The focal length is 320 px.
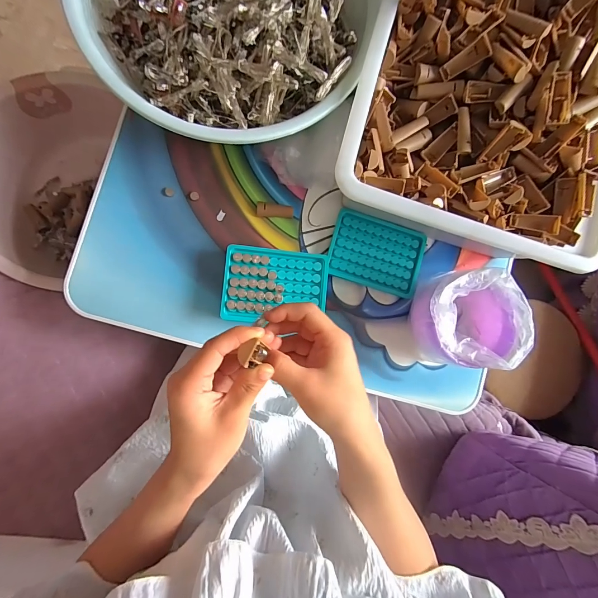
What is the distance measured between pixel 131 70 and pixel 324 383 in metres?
0.41

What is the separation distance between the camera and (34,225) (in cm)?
56.4

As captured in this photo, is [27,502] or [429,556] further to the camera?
[27,502]

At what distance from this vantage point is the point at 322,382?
0.24m

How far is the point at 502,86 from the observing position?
349 mm

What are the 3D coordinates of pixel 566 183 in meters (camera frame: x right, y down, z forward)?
(0.311, -0.135, 0.372)

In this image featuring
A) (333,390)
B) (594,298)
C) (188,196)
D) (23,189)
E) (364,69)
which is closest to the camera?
(333,390)

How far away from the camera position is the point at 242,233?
442 mm

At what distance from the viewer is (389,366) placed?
1.488 ft

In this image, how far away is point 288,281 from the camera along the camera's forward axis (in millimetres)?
415

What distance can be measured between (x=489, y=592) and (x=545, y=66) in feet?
1.69

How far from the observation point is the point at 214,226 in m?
0.44

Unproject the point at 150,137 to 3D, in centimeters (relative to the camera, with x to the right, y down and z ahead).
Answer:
(-19.9, -21.6, 42.7)

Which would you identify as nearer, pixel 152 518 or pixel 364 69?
pixel 152 518

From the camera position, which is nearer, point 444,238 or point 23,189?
point 444,238

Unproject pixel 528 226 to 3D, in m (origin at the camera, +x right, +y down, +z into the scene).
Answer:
(0.268, -0.085, 0.374)

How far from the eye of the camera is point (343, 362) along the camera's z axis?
247mm

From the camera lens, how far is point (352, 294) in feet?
1.49

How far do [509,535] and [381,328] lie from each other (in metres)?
0.27

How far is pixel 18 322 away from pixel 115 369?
0.15m

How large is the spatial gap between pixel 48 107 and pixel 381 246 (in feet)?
1.87

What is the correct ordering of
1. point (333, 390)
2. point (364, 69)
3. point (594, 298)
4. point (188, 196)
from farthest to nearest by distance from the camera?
point (594, 298) > point (188, 196) > point (364, 69) > point (333, 390)

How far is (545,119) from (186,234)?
432 mm
